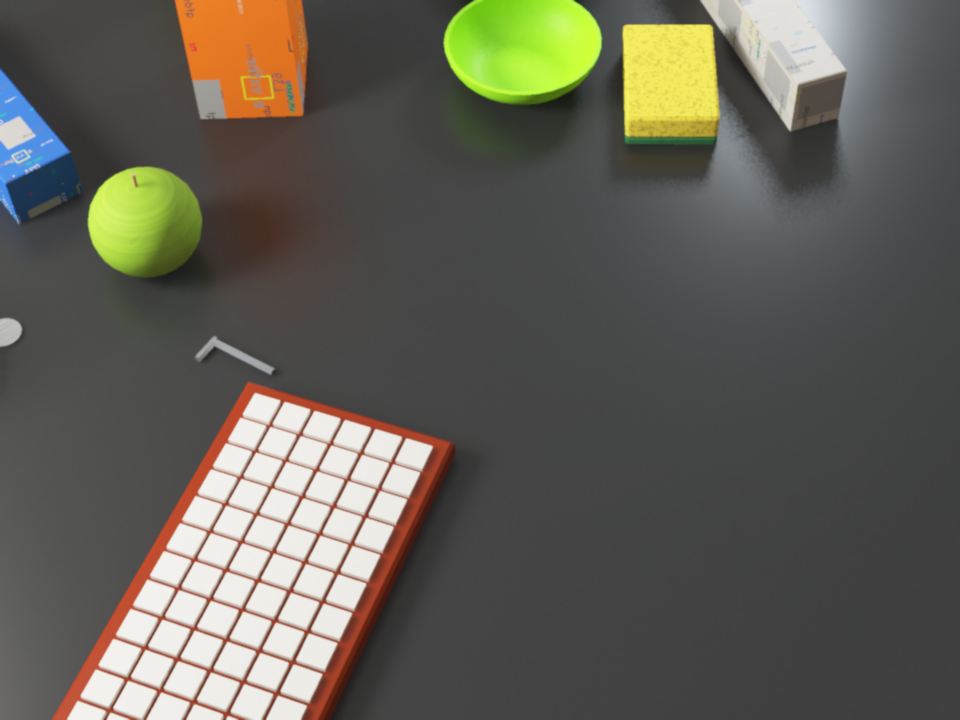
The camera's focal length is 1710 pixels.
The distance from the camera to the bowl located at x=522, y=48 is 1.187 meters.
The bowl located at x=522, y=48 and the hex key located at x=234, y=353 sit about 0.319 meters from each other.
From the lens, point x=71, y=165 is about 1.097 meters away.
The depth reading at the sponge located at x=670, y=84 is 1.131 meters.
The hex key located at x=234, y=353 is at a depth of 1.027 meters.
